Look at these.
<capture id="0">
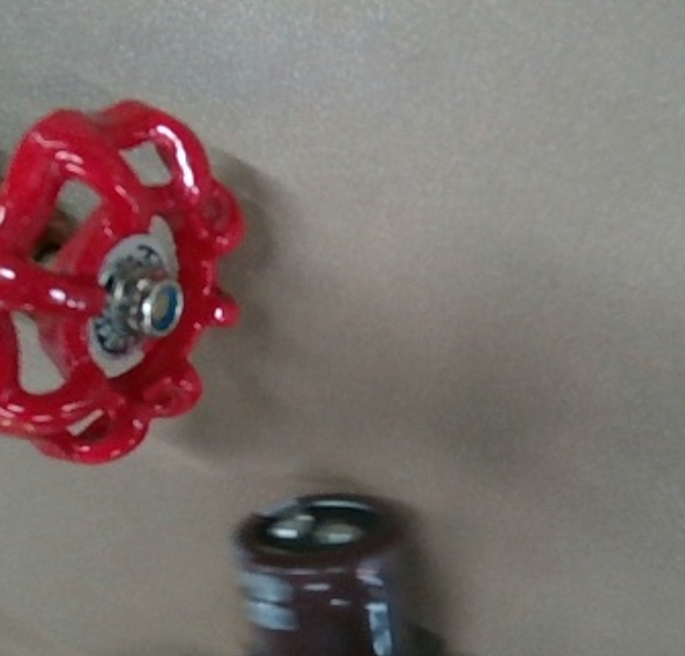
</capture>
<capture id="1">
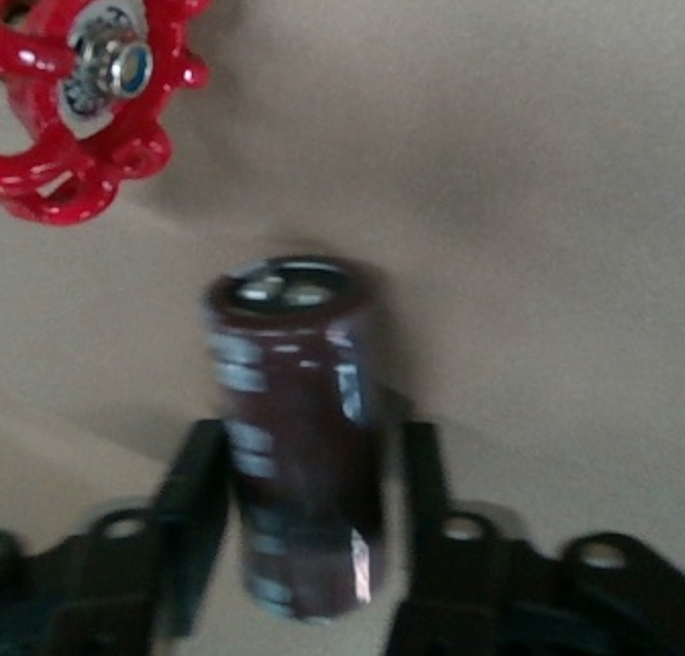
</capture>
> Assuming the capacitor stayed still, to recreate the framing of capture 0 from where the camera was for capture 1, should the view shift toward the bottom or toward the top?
toward the top
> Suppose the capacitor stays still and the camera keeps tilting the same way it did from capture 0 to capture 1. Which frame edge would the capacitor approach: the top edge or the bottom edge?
the top edge
